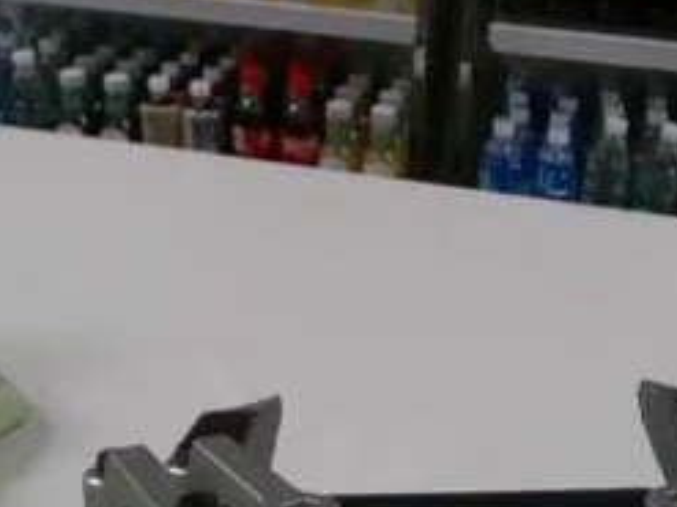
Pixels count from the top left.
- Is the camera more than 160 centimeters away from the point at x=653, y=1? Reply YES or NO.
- NO.
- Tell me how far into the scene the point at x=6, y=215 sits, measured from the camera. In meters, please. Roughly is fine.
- The point at x=6, y=215 sits about 0.57 meters away.
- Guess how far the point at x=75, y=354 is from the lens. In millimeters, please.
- Approximately 448 millimeters.
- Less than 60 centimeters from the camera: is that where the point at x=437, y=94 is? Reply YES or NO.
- NO.
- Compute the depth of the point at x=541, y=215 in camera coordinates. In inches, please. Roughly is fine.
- It's 23 inches away.
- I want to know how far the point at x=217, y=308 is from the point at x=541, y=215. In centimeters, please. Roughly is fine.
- About 22 centimeters apart.
